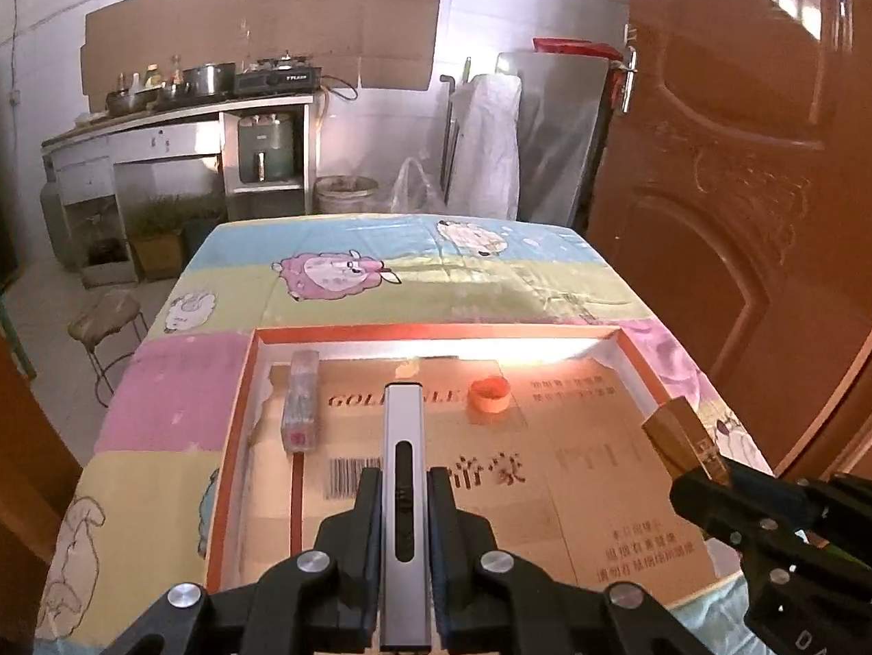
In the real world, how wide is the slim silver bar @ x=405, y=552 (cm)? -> Somewhere near 1.0 cm.
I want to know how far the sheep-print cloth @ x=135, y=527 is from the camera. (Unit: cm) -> I'd say 19.5 cm.
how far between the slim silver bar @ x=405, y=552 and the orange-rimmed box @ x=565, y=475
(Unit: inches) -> Close to 7.5 in.
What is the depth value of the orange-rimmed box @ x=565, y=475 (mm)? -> 246 mm.
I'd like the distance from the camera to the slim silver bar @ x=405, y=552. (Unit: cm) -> I'd estimate 8.8 cm.
